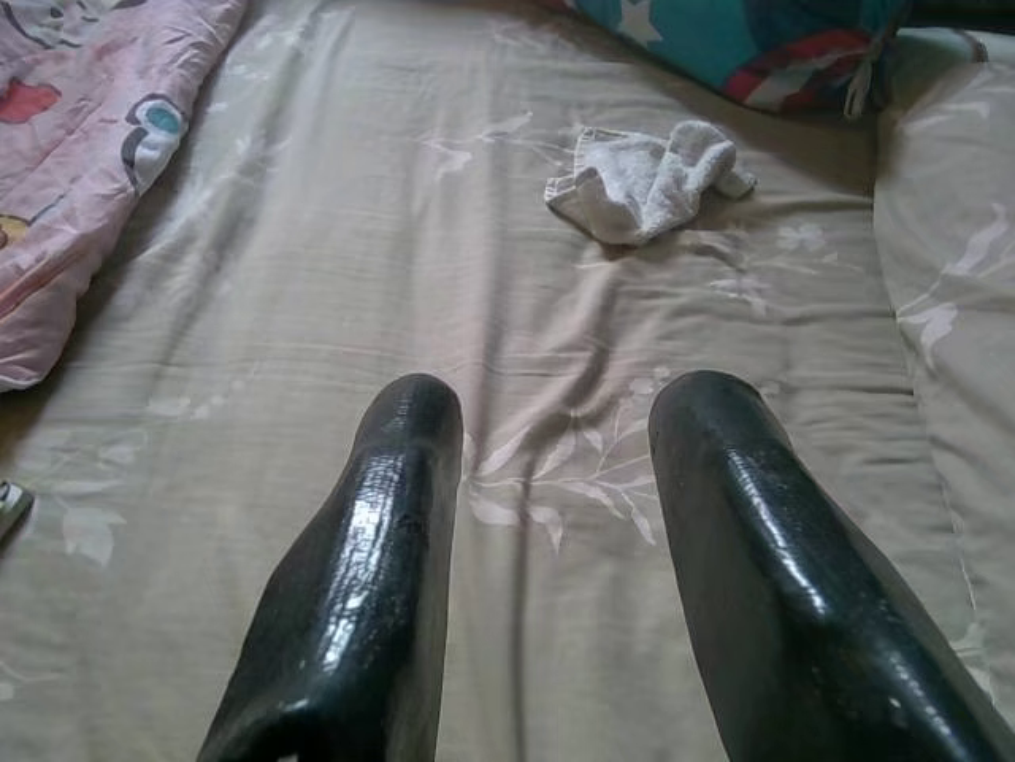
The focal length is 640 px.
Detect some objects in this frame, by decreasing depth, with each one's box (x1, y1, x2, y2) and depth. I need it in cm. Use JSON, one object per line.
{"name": "pink blanket", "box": [0, 0, 246, 392], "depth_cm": 62.6}
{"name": "teal pillow", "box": [568, 0, 909, 114], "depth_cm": 61.9}
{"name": "white cloth", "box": [544, 121, 756, 246], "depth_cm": 57.9}
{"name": "beige pillow", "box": [874, 64, 1015, 721], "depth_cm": 49.4}

